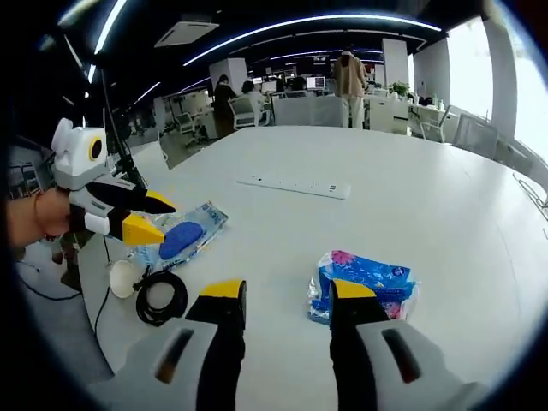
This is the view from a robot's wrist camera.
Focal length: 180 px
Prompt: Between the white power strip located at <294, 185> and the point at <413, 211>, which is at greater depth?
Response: the white power strip located at <294, 185>

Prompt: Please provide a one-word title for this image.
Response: Workspace

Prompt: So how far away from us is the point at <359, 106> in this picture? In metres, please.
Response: 2.180 m

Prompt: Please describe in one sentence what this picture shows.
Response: The picture shows a wide-angle view of a white table in an office, with yellow-tipped gripper fingers near a blue package, a coiled black cable and a white power strip, while people are visible in the background.

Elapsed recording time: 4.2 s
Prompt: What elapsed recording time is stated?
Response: The stated elapsed recording time is 4.2 s.

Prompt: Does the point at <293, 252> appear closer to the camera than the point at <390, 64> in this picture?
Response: yes

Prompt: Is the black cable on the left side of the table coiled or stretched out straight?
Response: The black cable is coiled.

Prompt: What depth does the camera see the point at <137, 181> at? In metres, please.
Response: 0.658 m

